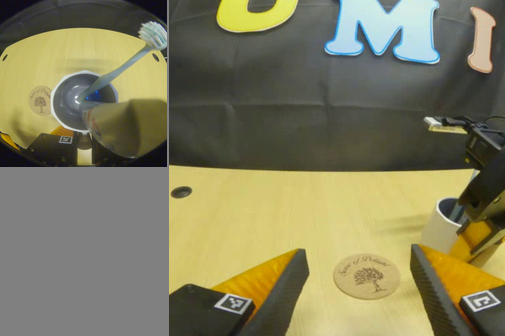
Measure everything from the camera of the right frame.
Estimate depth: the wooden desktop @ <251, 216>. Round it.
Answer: 43 centimeters
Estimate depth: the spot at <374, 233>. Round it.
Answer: 40 centimeters
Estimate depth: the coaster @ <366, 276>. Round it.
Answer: 30 centimeters
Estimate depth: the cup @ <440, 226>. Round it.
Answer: 30 centimeters
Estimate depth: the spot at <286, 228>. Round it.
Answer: 41 centimeters
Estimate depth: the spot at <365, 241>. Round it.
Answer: 38 centimeters
